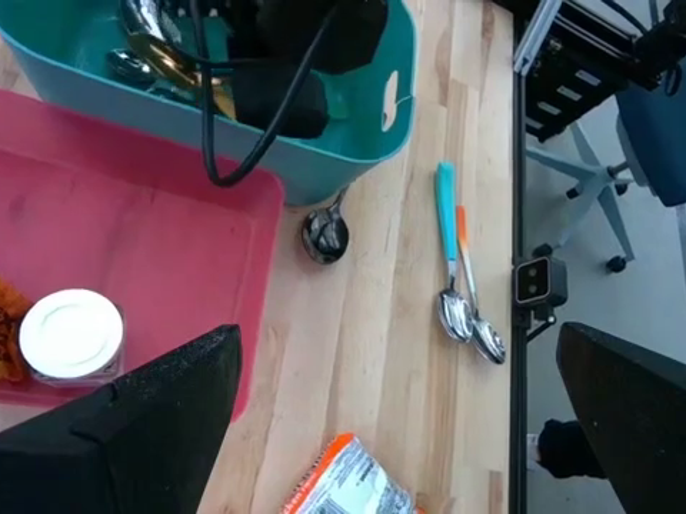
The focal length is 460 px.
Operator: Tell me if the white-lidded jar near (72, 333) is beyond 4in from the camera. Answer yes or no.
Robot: yes
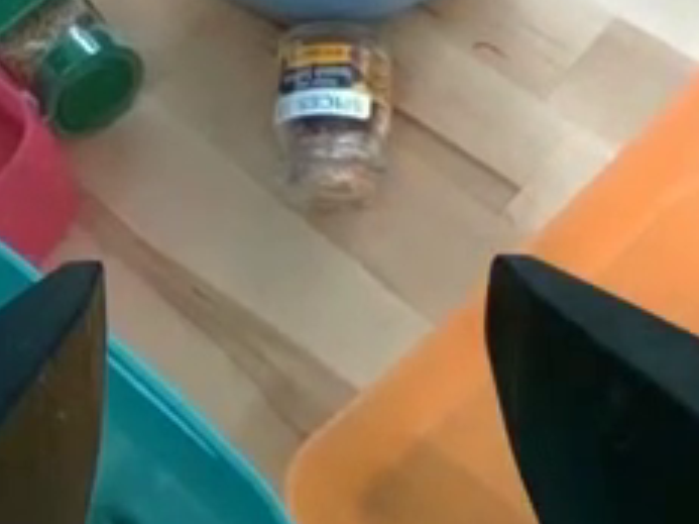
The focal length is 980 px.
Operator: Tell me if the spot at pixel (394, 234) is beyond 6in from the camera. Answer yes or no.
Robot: yes
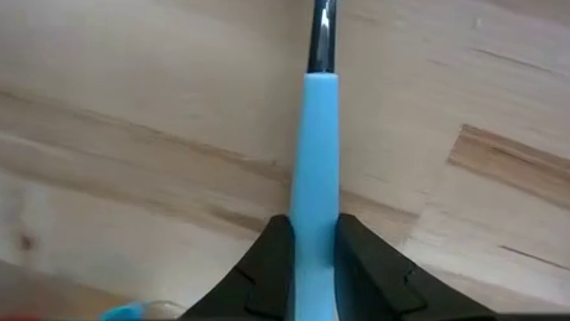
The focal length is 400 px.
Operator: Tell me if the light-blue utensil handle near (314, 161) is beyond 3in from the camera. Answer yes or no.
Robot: yes
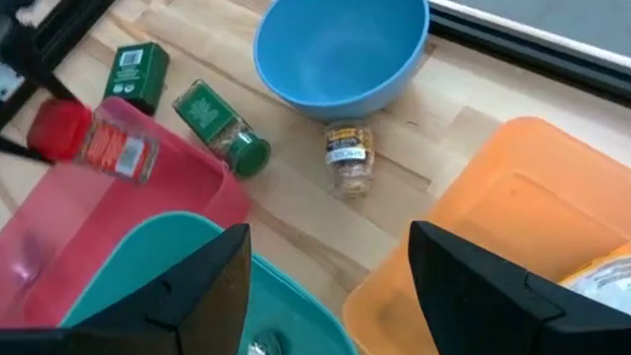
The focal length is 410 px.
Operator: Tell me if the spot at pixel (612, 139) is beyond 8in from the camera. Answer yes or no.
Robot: yes
